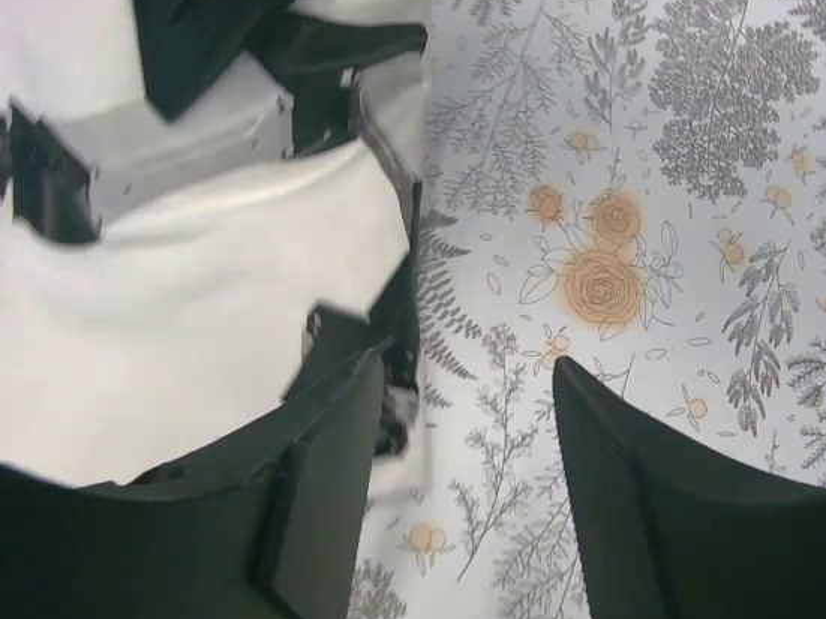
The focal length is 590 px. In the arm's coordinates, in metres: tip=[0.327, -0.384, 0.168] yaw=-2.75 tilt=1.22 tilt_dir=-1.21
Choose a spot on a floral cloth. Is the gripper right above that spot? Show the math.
Floral cloth: pixel (694, 194)
Where the gripper would land: (444, 431)
Gap right in the picture ≈ 0.139 m
Gap up in the picture ≈ 0.132 m
Picture right, in the arm's axes = (cos(yaw), sin(yaw)) = (cos(-2.75), sin(-2.75)) = (-0.924, -0.382)
Picture up, in the arm's axes = (-sin(yaw), cos(yaw)) = (0.382, -0.924)
Move = gap right × picture right + gap up × picture up = 0.139 × (-0.924, -0.382) + 0.132 × (0.382, -0.924) = (-0.078, -0.175) m
Goal = tip + move = (0.327, -0.384) + (-0.078, -0.175) = (0.249, -0.559) m
Distance to move = √((-0.078)² + (-0.175)²) = 0.192 m
Lined up (within 0.02 m)? 0.192 ≥ 0.02, so no
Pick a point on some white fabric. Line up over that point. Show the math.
White fabric: pixel (152, 339)
Where the gripper would land: (444, 431)
Gap right in the picture ≈ -0.134 m
Gap up in the picture ≈ 0.036 m
Picture right, in the arm's axes = (cos(yaw), sin(yaw)) = (cos(-2.75), sin(-2.75)) = (-0.924, -0.382)
Picture up, in the arm's axes = (-sin(yaw), cos(yaw)) = (0.382, -0.924)
Move = gap right × picture right + gap up × picture up = -0.134 × (-0.924, -0.382) + 0.036 × (0.382, -0.924) = (0.138, 0.018) m
Goal = tip + move = (0.327, -0.384) + (0.138, 0.018) = (0.465, -0.366) m
Distance to move = √(0.138² + 0.018²) = 0.139 m
Lined up already (within 0.02 m)? 0.139 ≥ 0.02, so no
